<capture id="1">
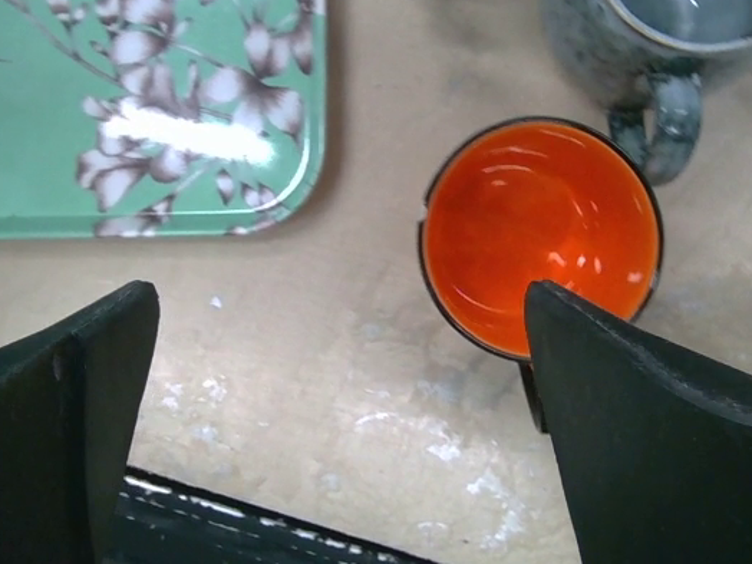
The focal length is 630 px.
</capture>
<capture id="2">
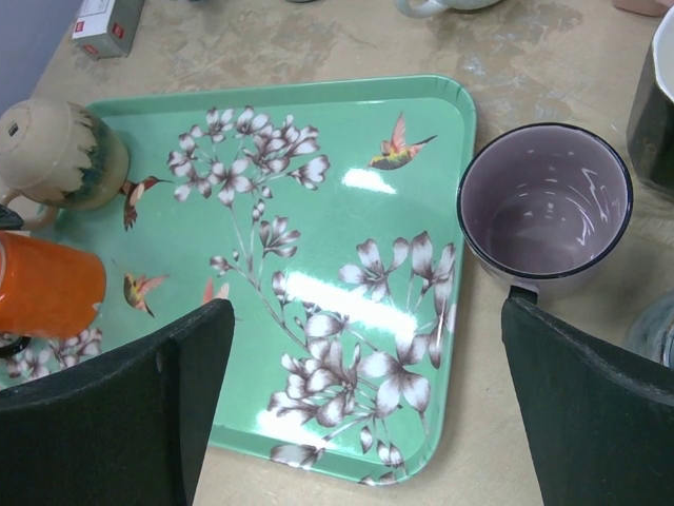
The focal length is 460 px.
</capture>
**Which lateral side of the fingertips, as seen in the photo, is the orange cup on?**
left

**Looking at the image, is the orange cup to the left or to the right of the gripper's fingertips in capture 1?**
right

